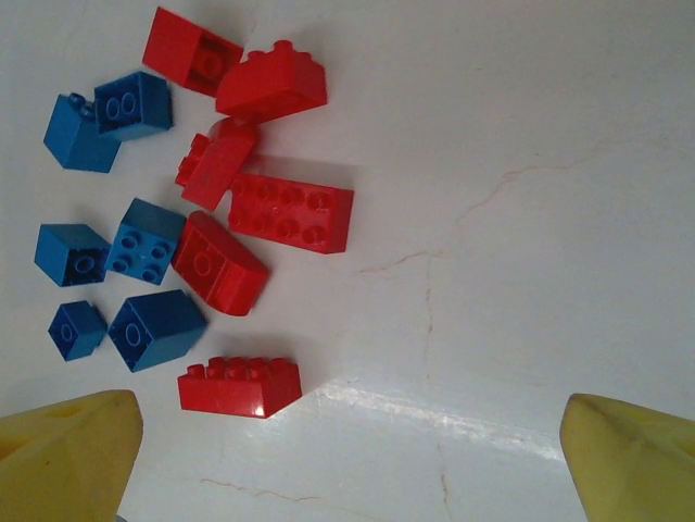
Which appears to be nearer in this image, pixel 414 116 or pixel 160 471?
pixel 414 116

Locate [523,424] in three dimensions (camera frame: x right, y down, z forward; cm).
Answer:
(7.6, 7.0, 18.2)

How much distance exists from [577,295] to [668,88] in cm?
8.0

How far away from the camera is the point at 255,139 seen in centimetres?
21.9

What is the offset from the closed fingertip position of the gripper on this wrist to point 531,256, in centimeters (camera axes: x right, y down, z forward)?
(7.5, -3.6, 8.1)

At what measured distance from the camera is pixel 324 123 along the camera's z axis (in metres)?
0.22

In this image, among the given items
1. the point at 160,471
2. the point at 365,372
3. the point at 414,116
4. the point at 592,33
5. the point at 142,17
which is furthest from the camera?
the point at 160,471

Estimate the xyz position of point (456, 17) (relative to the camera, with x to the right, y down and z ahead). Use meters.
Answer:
(0.048, -0.105, 0.182)

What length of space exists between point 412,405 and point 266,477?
0.371 ft

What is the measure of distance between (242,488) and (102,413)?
0.719 ft

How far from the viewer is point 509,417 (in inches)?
7.25

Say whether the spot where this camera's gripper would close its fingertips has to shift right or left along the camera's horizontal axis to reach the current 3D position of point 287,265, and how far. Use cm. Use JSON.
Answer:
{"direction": "left", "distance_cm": 3.4}

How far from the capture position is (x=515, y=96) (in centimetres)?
17.4

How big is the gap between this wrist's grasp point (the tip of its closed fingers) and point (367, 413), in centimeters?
13.3

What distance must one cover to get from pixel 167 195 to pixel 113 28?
128 millimetres

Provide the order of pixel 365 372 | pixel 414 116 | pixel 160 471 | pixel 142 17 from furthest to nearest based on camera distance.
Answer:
pixel 160 471 → pixel 142 17 → pixel 365 372 → pixel 414 116

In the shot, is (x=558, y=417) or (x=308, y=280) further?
(x=308, y=280)

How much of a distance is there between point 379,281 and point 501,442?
90mm

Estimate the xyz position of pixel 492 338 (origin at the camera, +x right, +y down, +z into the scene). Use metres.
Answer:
(0.064, 0.034, 0.185)

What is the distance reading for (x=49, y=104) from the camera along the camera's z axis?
1.122ft

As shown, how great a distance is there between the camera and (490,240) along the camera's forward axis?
0.599 feet

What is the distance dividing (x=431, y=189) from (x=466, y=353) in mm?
76

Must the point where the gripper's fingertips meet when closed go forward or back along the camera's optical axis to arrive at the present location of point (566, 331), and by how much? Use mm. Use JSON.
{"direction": "forward", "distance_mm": 77}

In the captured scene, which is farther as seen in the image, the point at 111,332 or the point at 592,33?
the point at 111,332

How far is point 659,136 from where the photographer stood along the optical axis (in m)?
0.15

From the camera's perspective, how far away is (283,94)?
19.7cm

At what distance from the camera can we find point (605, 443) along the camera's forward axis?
0.08 metres
